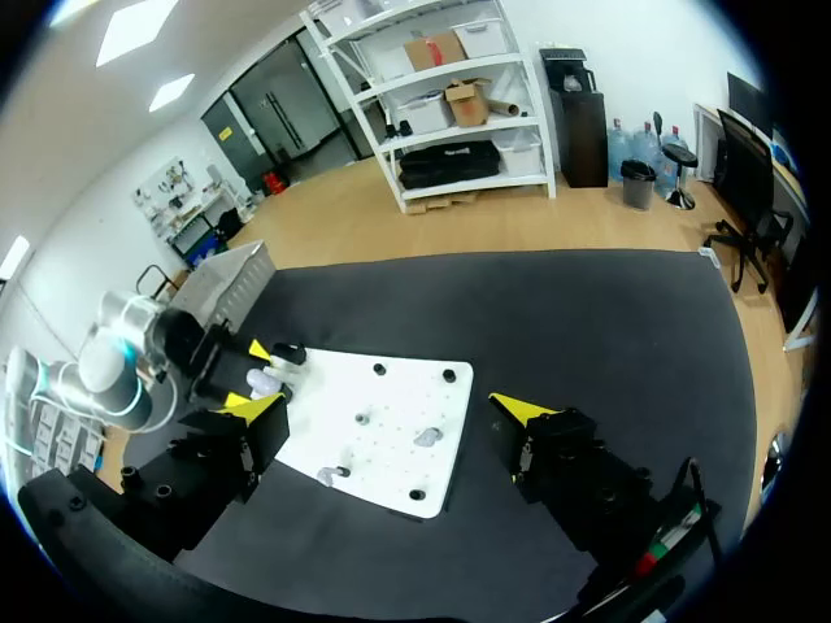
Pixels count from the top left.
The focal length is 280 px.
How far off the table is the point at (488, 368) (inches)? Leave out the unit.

0.0

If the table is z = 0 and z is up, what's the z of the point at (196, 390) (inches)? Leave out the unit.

3.5

